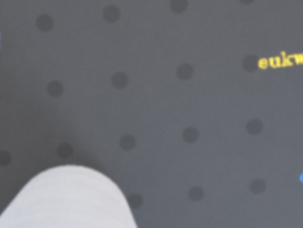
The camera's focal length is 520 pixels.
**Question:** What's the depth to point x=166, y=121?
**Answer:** 20.7 cm.

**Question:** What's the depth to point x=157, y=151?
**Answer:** 21.0 cm.

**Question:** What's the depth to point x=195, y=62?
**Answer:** 20.3 cm.

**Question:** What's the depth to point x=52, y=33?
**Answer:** 19.6 cm.

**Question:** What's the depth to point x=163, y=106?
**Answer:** 20.6 cm.

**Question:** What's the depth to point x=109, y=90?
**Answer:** 20.3 cm.

